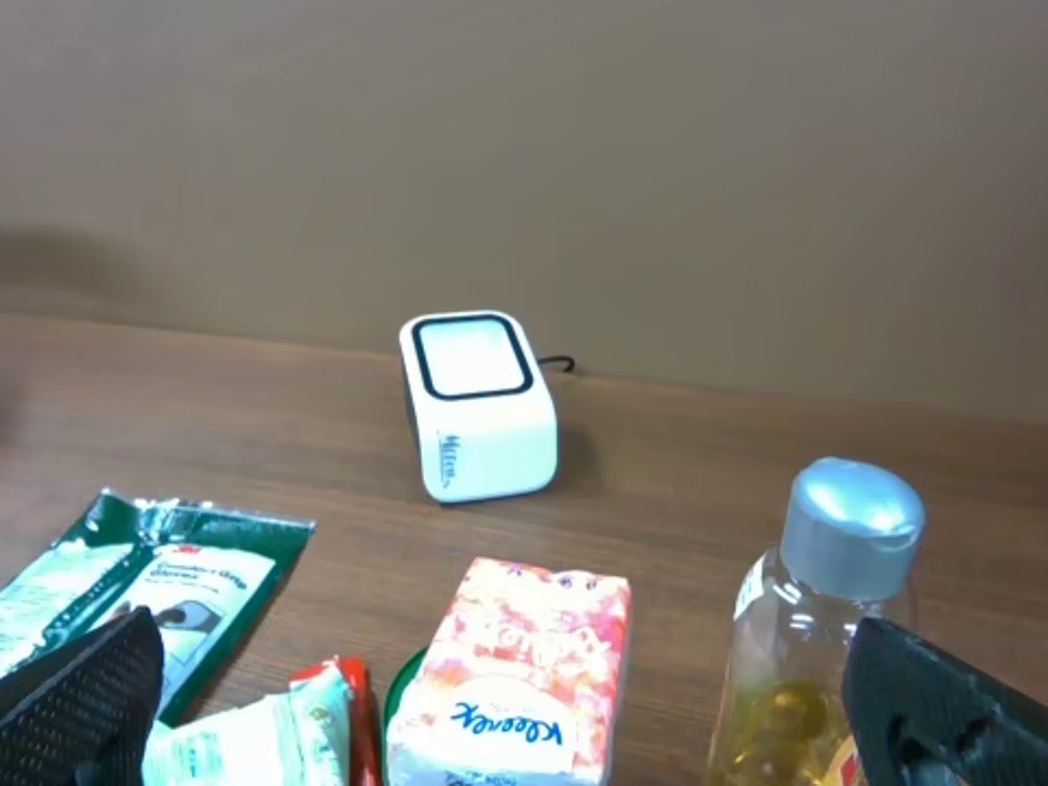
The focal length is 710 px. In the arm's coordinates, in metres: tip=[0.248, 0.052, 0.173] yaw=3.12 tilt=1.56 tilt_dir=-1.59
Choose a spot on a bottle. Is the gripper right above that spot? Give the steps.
Bottle: pixel (822, 634)
Spot straight below the gripper: below the image
Gap right in the image ≈ 0.082 m
Gap up in the image ≈ 0.066 m
Image right, in the arm's axes = (cos(yaw), sin(yaw)) = (cos(3.12), sin(3.12)) = (-1.000, 0.022)
Image up, in the arm's axes = (-sin(yaw), cos(yaw)) = (-0.022, -1.000)
Move = gap right × image right + gap up × image up = 0.082 × (-1.000, 0.022) + 0.066 × (-0.022, -1.000) = (-0.083, -0.064) m
New position = tip + move = (0.248, 0.052) + (-0.083, -0.064) = (0.165, -0.012) m
Distance to move = √((-0.083)² + (-0.064)²) = 0.105 m
Lined up (within 0.02 m)? 0.105 ≥ 0.02, so no
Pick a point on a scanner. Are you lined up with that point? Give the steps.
Scanner: pixel (474, 405)
Spot straight below the gripper: below the image
Gap right in the image ≈ -0.020 m
Gap up in the image ≈ 0.330 m
Image right, in the arm's axes = (cos(yaw), sin(yaw)) = (cos(3.12), sin(3.12)) = (-1.000, 0.022)
Image up, in the arm's axes = (-sin(yaw), cos(yaw)) = (-0.022, -1.000)
Move = gap right × image right + gap up × image up = -0.020 × (-1.000, 0.022) + 0.330 × (-0.022, -1.000) = (0.013, -0.330) m
New position = tip + move = (0.248, 0.052) + (0.013, -0.330) = (0.261, -0.278) m
Distance to move = √(0.013² + (-0.330)²) = 0.330 m
Lined up (within 0.02 m)? 0.330 ≥ 0.02, so no
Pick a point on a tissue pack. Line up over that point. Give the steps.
Tissue pack: pixel (522, 677)
Spot straight below the gripper: below the image
Gap right in the image ≈ 0.006 m
Gap up in the image ≈ 0.064 m
Image right, in the arm's axes = (cos(yaw), sin(yaw)) = (cos(3.12), sin(3.12)) = (-1.000, 0.022)
Image up, in the arm's axes = (-sin(yaw), cos(yaw)) = (-0.022, -1.000)
Move = gap right × image right + gap up × image up = 0.006 × (-1.000, 0.022) + 0.064 × (-0.022, -1.000) = (-0.007, -0.064) m
New position = tip + move = (0.248, 0.052) + (-0.007, -0.064) = (0.241, -0.012) m
Distance to move = √((-0.007)² + (-0.064)²) = 0.064 m
Already lined up (within 0.02 m)? 0.064 ≥ 0.02, so no
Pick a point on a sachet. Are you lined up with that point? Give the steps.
Sachet: pixel (284, 732)
Spot straight below the gripper: below the image
Gap right in the image ≈ -0.079 m
Gap up in the image ≈ 0.110 m
Image right, in the arm's axes = (cos(yaw), sin(yaw)) = (cos(3.12), sin(3.12)) = (-1.000, 0.022)
Image up, in the arm's axes = (-sin(yaw), cos(yaw)) = (-0.022, -1.000)
Move = gap right × image right + gap up × image up = -0.079 × (-1.000, 0.022) + 0.110 × (-0.022, -1.000) = (0.077, -0.112) m
New position = tip + move = (0.248, 0.052) + (0.077, -0.112) = (0.325, -0.060) m
Distance to move = √(0.077² + (-0.112)²) = 0.136 m
Lined up (within 0.02 m)? 0.136 ≥ 0.02, so no
